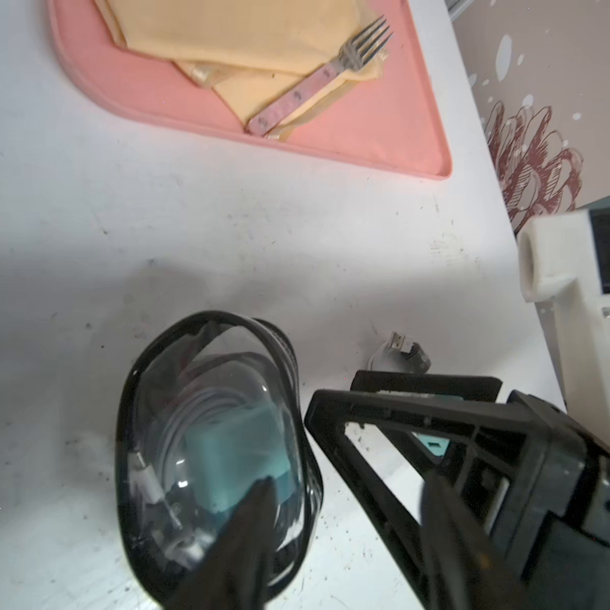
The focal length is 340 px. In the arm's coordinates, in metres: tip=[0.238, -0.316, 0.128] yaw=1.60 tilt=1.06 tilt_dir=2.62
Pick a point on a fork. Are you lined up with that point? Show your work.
Fork: at (365, 45)
Where the gripper would land if lowered vertically: (194, 469)
Offset right in the image ≈ 0.099 m
Offset up in the image ≈ 0.355 m
Image right, in the arm's axes = (cos(yaw), sin(yaw)) = (cos(1.60), sin(1.60)) = (-0.029, 1.000)
Image up, in the arm's axes = (-sin(yaw), cos(yaw)) = (-1.000, -0.029)
Move = offset right × image right + offset up × image up = 0.099 × (-0.029, 1.000) + 0.355 × (-1.000, -0.029) = (-0.358, 0.089) m
Goal = tip + move = (0.238, -0.316) + (-0.358, 0.089) = (-0.120, -0.227) m
Length of the move = √((-0.358)² + 0.089²) = 0.369 m
Lined up (within 0.02 m)? 0.369 ≥ 0.02, so no
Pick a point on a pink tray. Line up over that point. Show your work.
Pink tray: at (378, 128)
Where the gripper would land if lowered vertically: (194, 469)
Offset right in the image ≈ 0.133 m
Offset up in the image ≈ 0.290 m
Image right, in the arm's axes = (cos(yaw), sin(yaw)) = (cos(1.60), sin(1.60)) = (-0.029, 1.000)
Image up, in the arm's axes = (-sin(yaw), cos(yaw)) = (-1.000, -0.029)
Move = offset right × image right + offset up × image up = 0.133 × (-0.029, 1.000) + 0.290 × (-1.000, -0.029) = (-0.294, 0.125) m
Goal = tip + move = (0.238, -0.316) + (-0.294, 0.125) = (-0.056, -0.191) m
Length of the move = √((-0.294)² + 0.125²) = 0.319 m
Lined up to begin with (within 0.02 m)? 0.319 ≥ 0.02, so no
